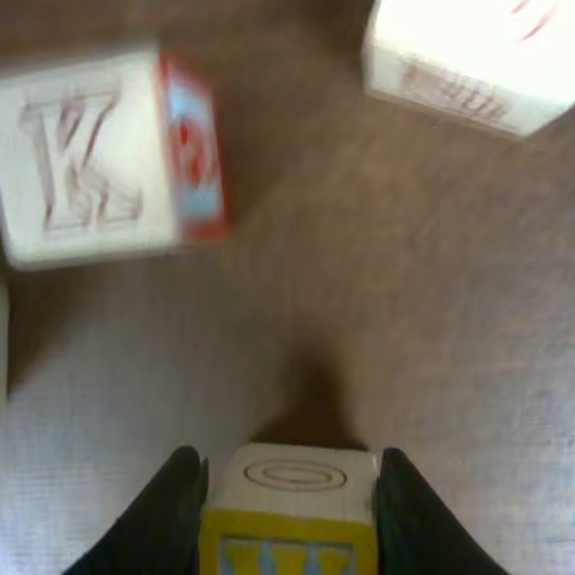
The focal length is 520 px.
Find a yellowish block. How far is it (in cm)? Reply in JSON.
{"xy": [288, 519], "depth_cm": 7.7}
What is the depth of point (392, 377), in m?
0.111
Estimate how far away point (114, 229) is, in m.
0.085
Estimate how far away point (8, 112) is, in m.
0.084
